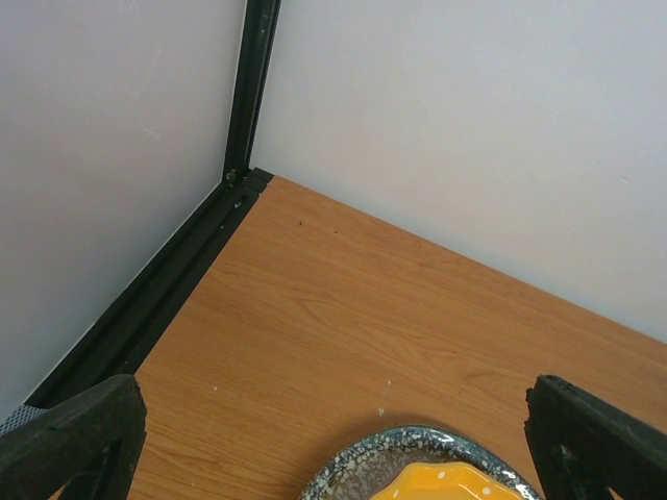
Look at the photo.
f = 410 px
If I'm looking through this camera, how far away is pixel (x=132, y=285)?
About 44.6 centimeters

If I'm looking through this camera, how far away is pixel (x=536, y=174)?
About 51.3 centimeters

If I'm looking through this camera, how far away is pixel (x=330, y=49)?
About 48.7 centimeters

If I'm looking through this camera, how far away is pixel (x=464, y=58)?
About 45.3 centimeters

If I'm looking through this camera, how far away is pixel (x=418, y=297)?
About 51.9 centimeters

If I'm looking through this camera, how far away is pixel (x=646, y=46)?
About 40.2 centimeters

